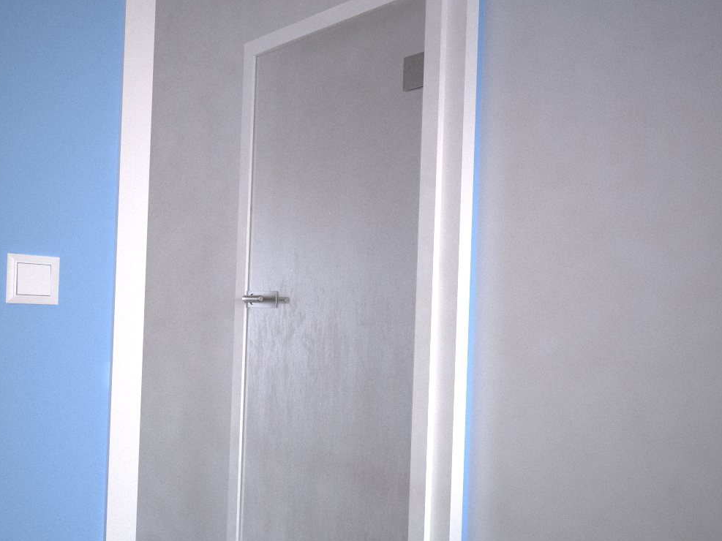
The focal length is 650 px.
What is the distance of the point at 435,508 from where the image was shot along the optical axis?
1.82 m

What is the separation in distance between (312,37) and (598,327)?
1395mm

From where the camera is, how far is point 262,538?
2295mm

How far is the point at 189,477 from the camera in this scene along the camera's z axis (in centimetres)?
300

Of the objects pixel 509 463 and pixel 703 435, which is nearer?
pixel 703 435

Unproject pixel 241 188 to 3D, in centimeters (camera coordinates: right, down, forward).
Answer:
(-46, -31, 250)

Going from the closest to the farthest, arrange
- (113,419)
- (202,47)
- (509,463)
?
(113,419) → (509,463) → (202,47)

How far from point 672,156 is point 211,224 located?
2043mm

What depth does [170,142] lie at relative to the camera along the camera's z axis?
334 cm

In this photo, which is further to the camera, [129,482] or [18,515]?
[129,482]

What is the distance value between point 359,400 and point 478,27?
1.17 meters

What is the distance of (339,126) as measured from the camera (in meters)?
2.18

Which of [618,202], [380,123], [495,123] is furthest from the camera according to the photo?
[380,123]

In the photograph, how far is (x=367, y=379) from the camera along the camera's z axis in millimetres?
2012

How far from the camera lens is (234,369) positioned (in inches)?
96.5

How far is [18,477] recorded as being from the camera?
104cm

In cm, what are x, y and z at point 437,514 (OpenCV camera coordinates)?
(22, 70, 181)

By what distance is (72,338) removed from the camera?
43.5 inches

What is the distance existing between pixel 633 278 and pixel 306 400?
114cm

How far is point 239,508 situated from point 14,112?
177 cm

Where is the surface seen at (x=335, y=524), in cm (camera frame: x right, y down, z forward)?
(-8, 82, 206)

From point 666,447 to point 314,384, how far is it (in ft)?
3.65
